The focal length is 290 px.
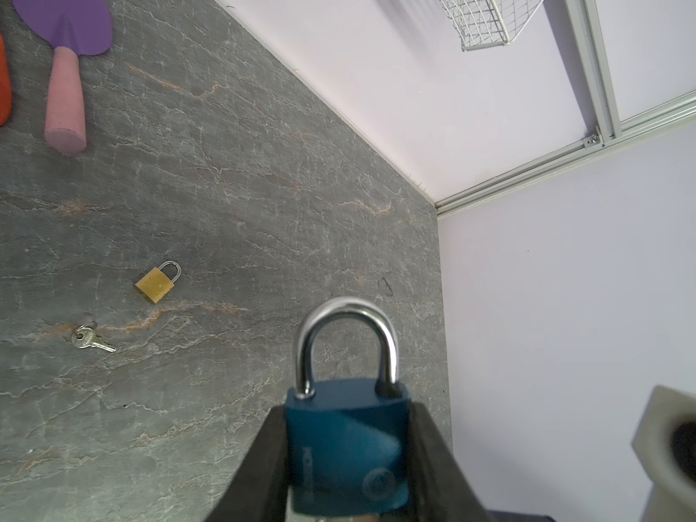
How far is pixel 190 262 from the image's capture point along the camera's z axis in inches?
12.48

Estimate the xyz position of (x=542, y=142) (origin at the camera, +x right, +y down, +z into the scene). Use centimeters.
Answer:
(44.5, -25.6, 68.1)

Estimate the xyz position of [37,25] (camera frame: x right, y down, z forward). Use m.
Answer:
(-0.287, -0.203, 0.262)

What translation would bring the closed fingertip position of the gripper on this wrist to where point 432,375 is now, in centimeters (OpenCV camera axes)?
(18.0, 17.4, 52.8)

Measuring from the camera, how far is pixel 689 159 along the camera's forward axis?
554 millimetres

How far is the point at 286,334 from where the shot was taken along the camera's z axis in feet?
1.265

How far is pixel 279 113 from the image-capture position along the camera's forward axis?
0.471 meters

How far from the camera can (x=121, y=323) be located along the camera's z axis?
0.262 m

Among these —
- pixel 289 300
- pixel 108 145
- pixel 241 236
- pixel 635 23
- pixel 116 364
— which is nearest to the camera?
pixel 116 364

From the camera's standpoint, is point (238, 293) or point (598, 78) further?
point (598, 78)

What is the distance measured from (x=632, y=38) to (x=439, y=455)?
71.1cm

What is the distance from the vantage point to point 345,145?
1.923 feet

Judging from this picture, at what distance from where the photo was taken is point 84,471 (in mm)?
225

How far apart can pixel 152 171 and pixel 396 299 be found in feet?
1.456

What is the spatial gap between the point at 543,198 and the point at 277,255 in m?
0.646

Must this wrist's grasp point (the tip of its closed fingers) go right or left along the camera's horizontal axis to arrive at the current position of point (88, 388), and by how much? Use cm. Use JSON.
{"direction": "left", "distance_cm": 21.1}

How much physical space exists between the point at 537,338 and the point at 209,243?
63.7 cm

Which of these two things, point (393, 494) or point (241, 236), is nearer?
point (393, 494)

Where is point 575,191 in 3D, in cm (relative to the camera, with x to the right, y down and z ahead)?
(50.6, -14.6, 66.4)

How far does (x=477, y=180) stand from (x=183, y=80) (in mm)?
712

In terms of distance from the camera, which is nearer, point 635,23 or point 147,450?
point 147,450

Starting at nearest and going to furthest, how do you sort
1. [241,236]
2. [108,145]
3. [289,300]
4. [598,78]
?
[108,145], [241,236], [289,300], [598,78]

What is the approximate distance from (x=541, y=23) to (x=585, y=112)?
22.8 centimetres

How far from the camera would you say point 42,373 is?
0.220 m

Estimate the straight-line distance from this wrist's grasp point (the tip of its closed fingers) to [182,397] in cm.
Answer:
25.8

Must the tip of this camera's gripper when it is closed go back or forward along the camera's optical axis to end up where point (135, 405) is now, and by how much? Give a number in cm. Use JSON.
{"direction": "forward", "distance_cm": 16.2}

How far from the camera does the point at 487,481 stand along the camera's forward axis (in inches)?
22.87
